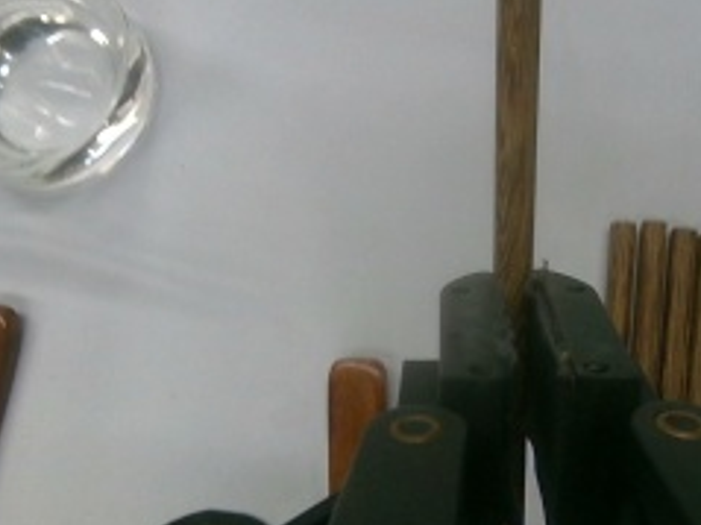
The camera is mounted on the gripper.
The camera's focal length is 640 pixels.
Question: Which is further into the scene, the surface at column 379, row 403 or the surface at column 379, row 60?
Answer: surface at column 379, row 60

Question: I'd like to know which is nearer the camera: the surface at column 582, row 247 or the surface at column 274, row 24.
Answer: surface at column 582, row 247

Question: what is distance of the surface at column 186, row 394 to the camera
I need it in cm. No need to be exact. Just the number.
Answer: 19

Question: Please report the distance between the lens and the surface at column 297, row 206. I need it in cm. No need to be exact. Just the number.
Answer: 19

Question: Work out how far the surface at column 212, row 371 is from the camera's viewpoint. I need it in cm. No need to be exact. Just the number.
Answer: 19

